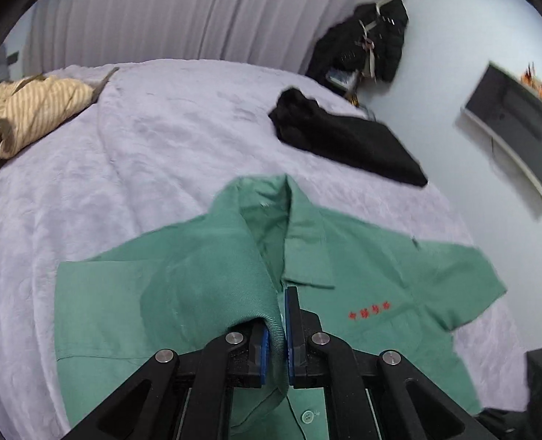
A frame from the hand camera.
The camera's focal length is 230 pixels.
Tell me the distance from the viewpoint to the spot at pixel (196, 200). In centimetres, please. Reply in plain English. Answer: The spot at pixel (196, 200) sits 30.3cm from the camera.
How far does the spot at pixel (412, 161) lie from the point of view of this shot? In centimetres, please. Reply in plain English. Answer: The z-distance from the camera to the spot at pixel (412, 161) is 53.6cm.
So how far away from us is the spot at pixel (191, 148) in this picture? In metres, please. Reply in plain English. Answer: The depth of the spot at pixel (191, 148) is 0.386m.
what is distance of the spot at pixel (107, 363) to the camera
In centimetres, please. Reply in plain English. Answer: From the viewpoint of this photo, the spot at pixel (107, 363) is 13.5cm away.
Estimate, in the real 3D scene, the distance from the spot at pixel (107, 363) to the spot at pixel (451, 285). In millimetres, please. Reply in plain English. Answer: Going straight from the spot at pixel (107, 363) to the spot at pixel (451, 285) covers 523mm.
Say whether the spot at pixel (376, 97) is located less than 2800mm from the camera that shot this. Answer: Yes
